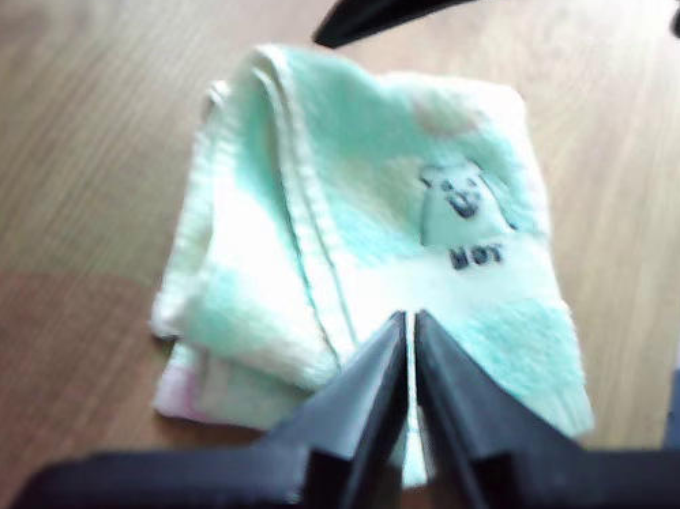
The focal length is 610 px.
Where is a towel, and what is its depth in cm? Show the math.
Location: (354, 196)
Opposite edges: (176, 234), (548, 242)
Size in the image = √((548 - 176)² + (242 - 234)²) = 372 px
Real size ≈ 12.1 cm
Depth = focal length · real size / size in the image = 610 · 12.1 / 372 = 19.8 cm
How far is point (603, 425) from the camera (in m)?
0.227
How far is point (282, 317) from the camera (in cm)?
16.8
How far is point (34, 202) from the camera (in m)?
0.201
